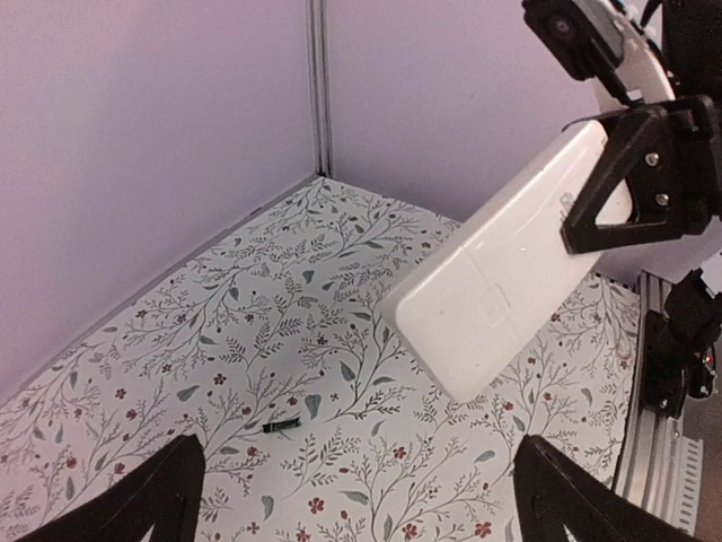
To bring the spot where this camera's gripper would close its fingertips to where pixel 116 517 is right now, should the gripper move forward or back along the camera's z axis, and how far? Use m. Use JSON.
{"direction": "back", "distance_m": 0.040}

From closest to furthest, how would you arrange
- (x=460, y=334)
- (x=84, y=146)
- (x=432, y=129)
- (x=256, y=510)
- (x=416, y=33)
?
(x=460, y=334)
(x=256, y=510)
(x=84, y=146)
(x=416, y=33)
(x=432, y=129)

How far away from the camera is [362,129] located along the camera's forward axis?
79.5cm

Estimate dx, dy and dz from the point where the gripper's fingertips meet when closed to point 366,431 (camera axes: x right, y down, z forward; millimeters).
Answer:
(9, 131, 306)

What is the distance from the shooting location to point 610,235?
0.479 ft

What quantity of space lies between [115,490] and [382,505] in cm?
34.2

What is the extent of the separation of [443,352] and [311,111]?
0.78 metres

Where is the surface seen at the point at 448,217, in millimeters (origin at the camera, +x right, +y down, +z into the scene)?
(190, -100, 791)

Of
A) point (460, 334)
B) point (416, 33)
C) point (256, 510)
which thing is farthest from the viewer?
point (416, 33)

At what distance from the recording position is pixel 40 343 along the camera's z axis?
1.445 feet

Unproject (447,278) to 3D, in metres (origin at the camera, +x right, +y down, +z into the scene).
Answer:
(0.031, 0.005, 0.131)

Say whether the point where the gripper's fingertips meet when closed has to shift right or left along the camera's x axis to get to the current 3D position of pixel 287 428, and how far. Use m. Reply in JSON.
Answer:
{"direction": "left", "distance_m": 0.079}

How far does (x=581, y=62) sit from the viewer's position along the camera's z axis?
0.16 m

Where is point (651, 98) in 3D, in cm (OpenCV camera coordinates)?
(15.7, -8.9, 15.1)

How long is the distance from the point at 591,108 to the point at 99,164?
0.76 metres

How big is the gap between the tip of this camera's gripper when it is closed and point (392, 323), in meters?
0.05

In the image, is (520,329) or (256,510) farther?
(256,510)

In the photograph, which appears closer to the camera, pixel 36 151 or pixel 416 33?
pixel 36 151

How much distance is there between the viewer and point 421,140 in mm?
731

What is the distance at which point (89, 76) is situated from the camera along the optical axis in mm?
390

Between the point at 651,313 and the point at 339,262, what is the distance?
54.0 cm

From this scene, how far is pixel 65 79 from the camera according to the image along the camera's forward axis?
1.193 ft

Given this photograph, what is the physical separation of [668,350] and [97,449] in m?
0.76

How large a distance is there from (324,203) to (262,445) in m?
0.50

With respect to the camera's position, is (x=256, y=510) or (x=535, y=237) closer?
(x=535, y=237)

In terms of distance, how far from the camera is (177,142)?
55.9 centimetres

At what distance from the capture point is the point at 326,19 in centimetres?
69.0
